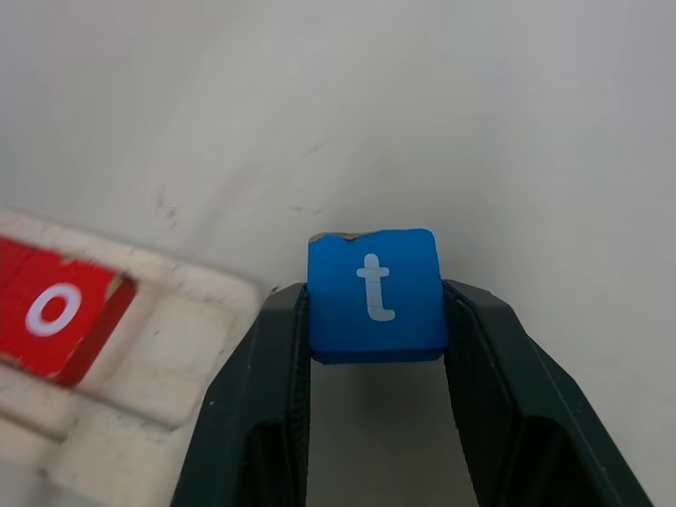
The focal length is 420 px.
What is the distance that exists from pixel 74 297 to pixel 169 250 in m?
0.030

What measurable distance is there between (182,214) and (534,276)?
111 millimetres

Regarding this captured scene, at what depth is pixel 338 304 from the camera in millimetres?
92

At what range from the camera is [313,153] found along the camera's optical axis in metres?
0.149

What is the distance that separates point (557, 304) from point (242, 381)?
3.55 inches

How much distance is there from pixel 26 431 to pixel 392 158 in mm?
131

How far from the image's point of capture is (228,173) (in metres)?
0.147

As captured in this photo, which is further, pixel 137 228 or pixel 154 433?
pixel 137 228

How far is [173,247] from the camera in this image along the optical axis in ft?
0.432

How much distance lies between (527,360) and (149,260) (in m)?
0.110

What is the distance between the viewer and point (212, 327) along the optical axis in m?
0.117

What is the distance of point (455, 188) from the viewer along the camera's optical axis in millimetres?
135

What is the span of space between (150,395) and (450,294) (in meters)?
0.080

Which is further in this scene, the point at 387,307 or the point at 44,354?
the point at 44,354

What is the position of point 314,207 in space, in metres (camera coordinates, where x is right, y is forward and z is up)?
(-0.006, 0.137, 0.015)

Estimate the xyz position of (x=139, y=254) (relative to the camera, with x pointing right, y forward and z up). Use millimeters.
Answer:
(-60, 131, 0)

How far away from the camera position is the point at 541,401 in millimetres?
61

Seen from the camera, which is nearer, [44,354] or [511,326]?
[511,326]

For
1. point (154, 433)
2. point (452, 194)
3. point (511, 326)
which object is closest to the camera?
point (511, 326)

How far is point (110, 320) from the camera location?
120mm

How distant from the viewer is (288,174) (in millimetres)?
145

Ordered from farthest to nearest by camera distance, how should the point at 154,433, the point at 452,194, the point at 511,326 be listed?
the point at 452,194 > the point at 154,433 > the point at 511,326

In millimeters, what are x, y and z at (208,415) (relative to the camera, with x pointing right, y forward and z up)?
(-18, 61, -24)
